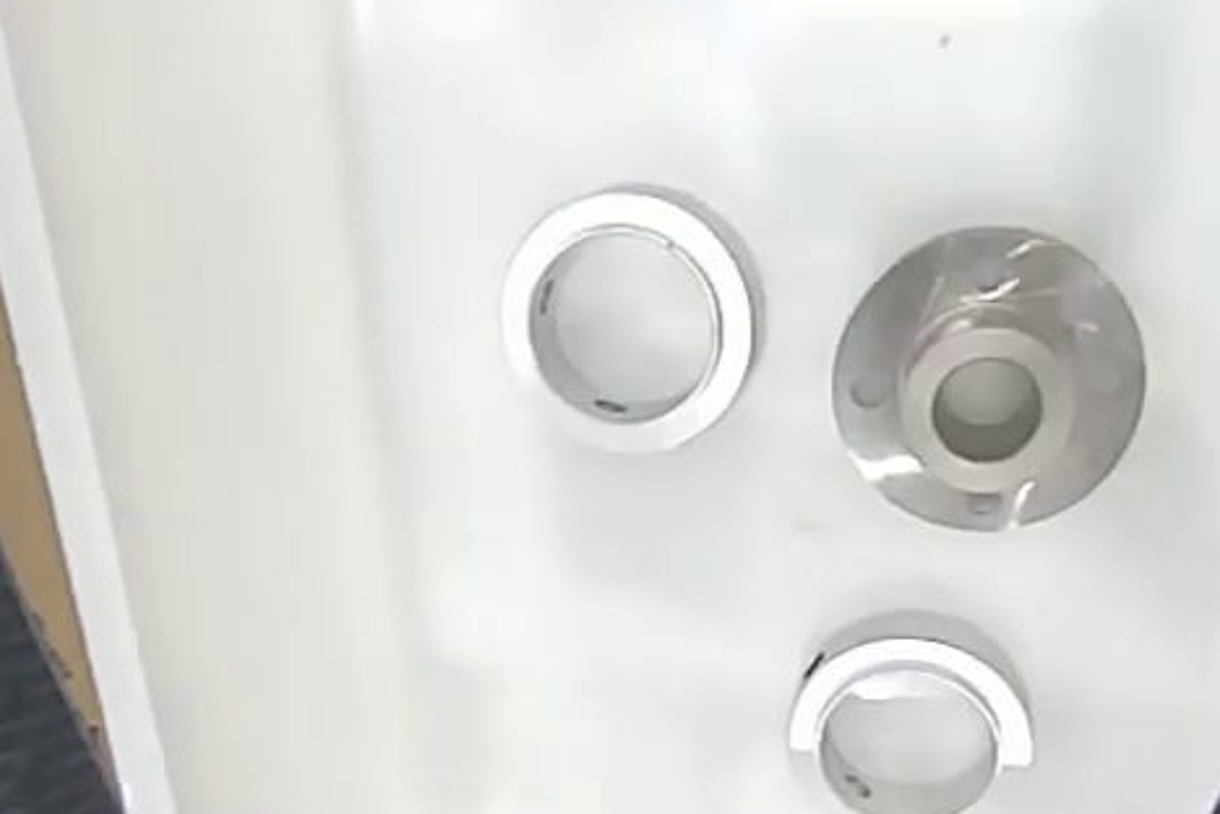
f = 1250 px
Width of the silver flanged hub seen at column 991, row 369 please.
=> 5.5 cm
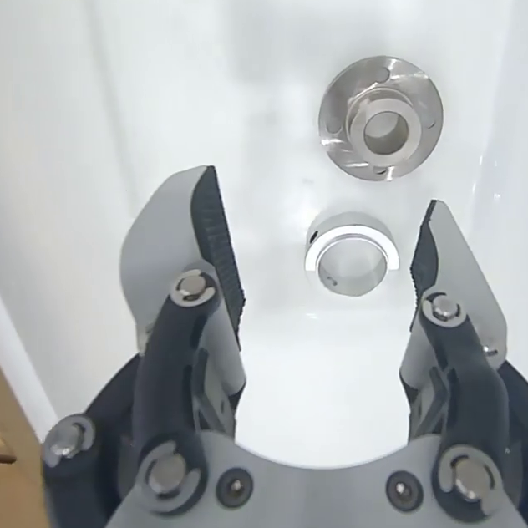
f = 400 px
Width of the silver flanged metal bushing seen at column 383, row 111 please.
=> 5.5 cm
